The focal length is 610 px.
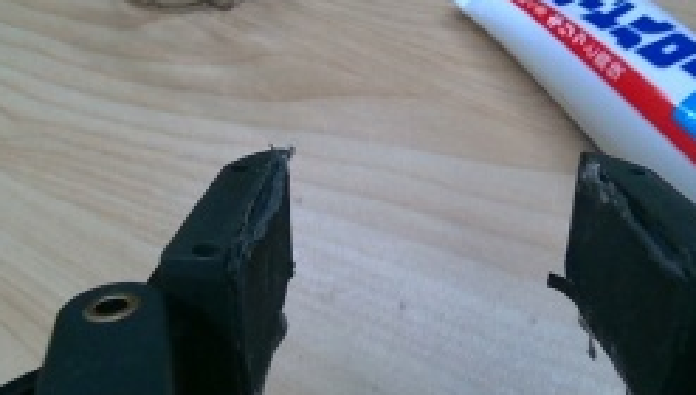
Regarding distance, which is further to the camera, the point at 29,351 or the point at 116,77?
the point at 116,77

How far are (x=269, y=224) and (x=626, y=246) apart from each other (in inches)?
1.96

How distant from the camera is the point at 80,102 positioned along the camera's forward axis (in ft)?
0.713

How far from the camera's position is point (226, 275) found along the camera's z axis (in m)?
0.072

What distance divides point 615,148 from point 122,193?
145 millimetres

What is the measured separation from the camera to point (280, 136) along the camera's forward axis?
0.199 m

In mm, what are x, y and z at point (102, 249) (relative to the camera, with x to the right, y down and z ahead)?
(-70, 15, 180)

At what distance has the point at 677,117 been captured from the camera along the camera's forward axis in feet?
0.481

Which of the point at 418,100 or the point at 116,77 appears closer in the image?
the point at 418,100

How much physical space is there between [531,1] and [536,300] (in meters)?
0.100

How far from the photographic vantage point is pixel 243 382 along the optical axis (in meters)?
0.077

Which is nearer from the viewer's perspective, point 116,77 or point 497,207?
point 497,207

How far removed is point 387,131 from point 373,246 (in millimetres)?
44

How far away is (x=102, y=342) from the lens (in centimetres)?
6.4

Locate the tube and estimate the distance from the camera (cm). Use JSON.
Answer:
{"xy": [688, 105], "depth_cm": 14.7}

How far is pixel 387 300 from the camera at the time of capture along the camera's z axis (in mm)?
161

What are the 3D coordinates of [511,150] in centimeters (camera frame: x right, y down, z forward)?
(5.1, -1.4, 18.7)

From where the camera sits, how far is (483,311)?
157 millimetres
